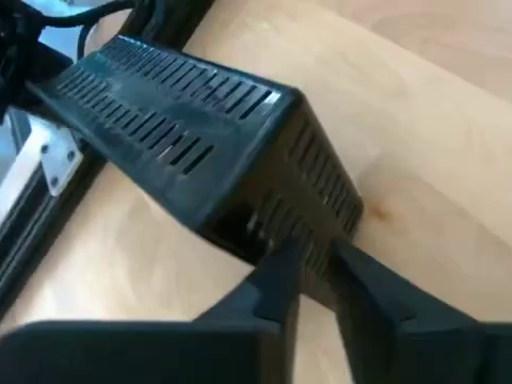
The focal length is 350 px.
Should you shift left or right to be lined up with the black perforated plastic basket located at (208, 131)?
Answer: The black perforated plastic basket located at (208, 131)? left.
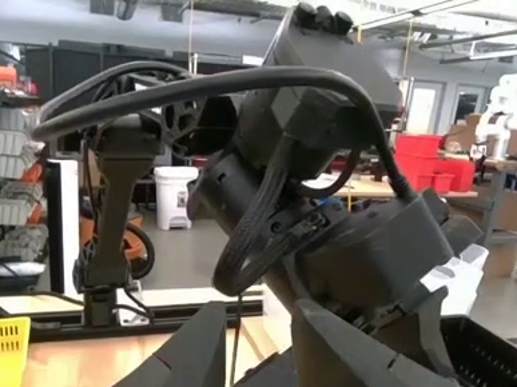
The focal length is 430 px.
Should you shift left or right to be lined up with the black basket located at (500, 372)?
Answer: The black basket located at (500, 372)? right.
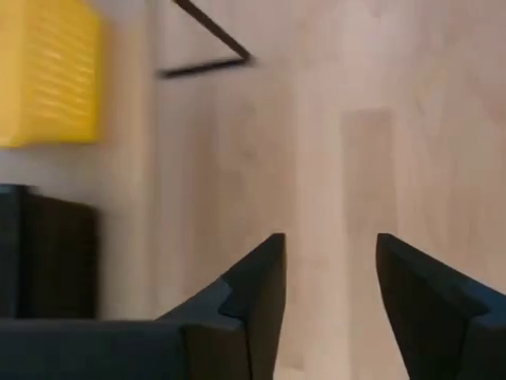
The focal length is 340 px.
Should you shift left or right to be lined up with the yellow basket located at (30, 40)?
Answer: The yellow basket located at (30, 40)? left.
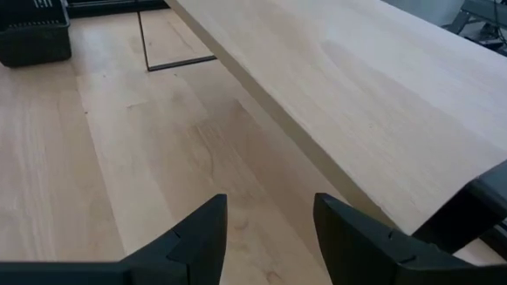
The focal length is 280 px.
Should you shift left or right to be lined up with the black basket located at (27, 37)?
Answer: The black basket located at (27, 37)? left.
